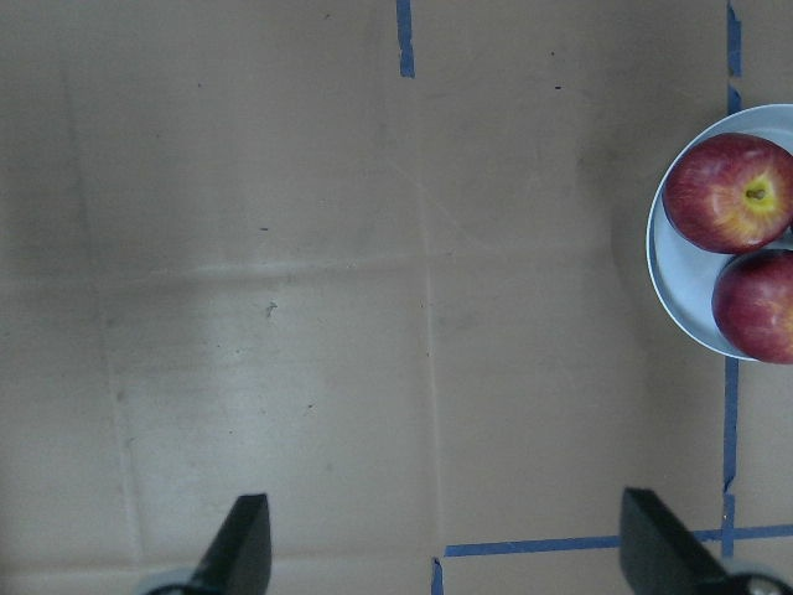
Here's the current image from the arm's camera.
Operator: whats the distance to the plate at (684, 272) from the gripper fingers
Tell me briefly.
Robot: The plate at (684, 272) is located 0.341 meters from the end effector's fingertips.
